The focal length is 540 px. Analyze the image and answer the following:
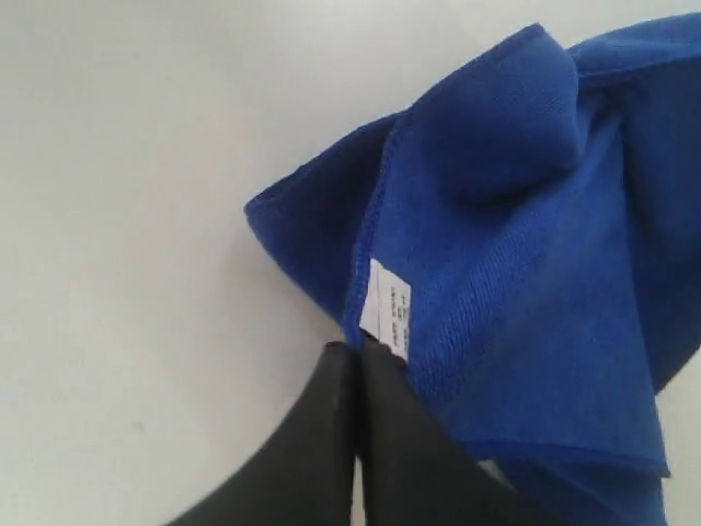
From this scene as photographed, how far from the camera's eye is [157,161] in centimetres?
25.4

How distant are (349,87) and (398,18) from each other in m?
0.051

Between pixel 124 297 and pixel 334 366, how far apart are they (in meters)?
0.168

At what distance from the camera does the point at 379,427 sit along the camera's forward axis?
0.082 meters

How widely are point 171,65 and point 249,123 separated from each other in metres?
0.046

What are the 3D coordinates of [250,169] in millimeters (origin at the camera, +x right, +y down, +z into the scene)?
(-48, -34, 262)

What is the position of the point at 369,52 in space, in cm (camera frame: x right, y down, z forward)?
(1.1, -9.9, 28.7)

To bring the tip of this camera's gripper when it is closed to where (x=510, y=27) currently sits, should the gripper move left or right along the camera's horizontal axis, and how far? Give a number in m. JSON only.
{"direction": "right", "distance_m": 0.092}

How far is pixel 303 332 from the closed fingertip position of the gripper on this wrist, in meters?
0.141

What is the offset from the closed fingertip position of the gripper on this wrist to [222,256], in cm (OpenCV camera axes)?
(-6.1, -2.3, 13.5)

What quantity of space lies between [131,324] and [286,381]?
7.3 cm

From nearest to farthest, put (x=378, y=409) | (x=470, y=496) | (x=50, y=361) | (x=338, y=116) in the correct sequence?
(x=470, y=496) < (x=378, y=409) < (x=50, y=361) < (x=338, y=116)

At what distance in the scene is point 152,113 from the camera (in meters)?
0.257

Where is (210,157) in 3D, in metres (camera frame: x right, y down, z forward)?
(-0.067, -0.039, 0.261)

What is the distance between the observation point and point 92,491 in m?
0.222

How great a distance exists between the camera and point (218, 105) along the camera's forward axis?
266 millimetres

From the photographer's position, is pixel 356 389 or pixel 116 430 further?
pixel 116 430

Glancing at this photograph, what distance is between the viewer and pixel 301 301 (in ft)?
0.859

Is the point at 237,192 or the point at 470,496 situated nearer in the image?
the point at 470,496

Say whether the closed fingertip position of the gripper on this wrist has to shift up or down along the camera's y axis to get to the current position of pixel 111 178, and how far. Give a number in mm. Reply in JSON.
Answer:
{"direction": "up", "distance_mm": 59}

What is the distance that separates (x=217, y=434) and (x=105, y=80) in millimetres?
170

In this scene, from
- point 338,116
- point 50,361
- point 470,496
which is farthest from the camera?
point 338,116

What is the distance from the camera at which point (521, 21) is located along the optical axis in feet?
1.043

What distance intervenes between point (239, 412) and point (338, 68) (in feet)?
0.579

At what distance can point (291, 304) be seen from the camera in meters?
0.260

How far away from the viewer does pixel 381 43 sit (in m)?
0.290

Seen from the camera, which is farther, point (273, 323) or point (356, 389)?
point (273, 323)
